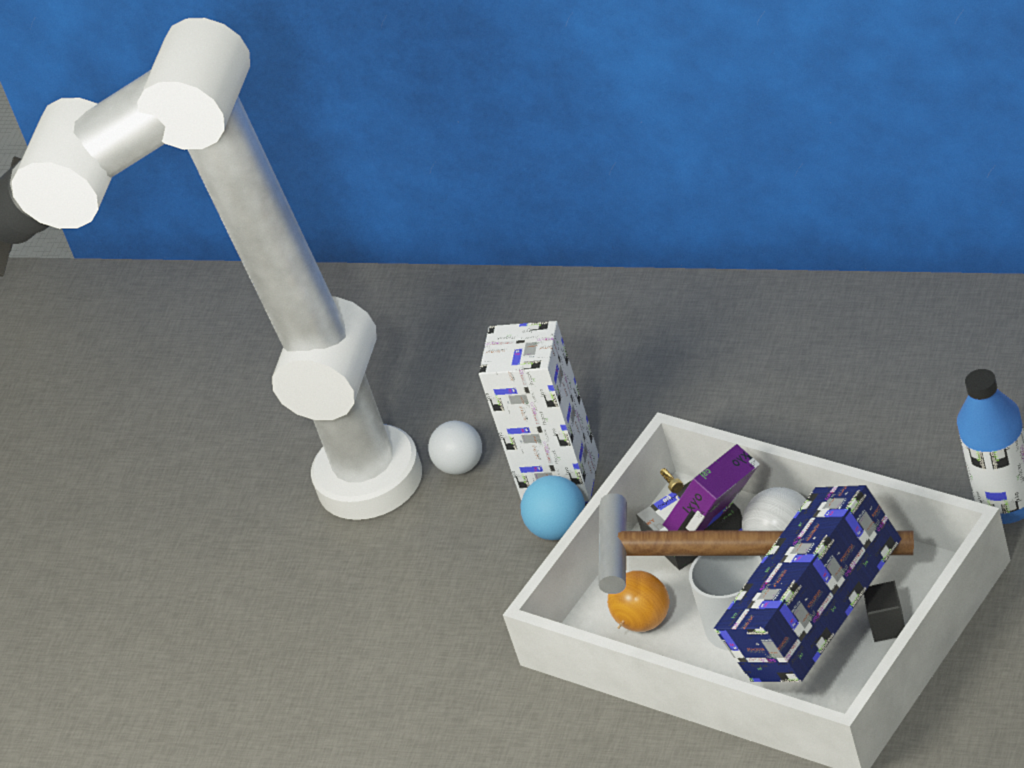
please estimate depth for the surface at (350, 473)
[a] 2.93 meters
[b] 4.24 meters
[b] 4.24 meters
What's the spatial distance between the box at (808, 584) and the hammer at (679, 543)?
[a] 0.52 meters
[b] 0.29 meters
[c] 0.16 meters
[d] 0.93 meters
[c] 0.16 meters
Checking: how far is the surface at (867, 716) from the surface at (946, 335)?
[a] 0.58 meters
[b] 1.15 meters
[a] 0.58 meters
